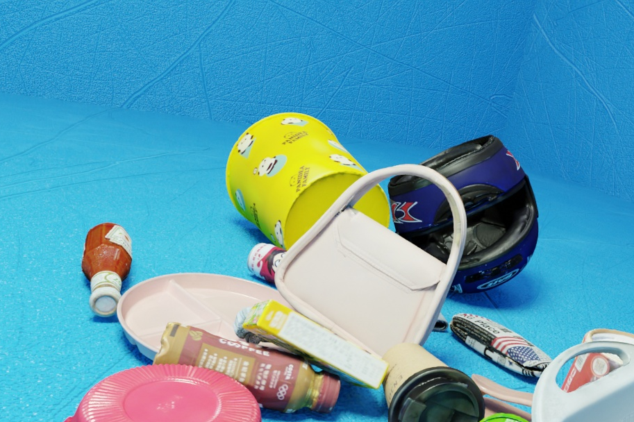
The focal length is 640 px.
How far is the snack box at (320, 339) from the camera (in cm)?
65.5
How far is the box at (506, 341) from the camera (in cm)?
86.0
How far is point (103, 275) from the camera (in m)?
0.777
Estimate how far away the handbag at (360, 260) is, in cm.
76.4
